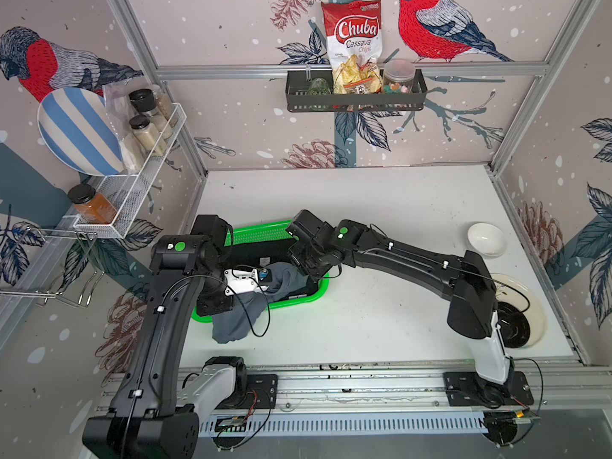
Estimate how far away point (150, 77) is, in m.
0.929
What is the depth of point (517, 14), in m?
0.856
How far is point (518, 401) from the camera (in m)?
0.709
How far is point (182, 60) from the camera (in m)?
0.939
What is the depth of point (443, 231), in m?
1.038
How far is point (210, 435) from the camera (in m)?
0.697
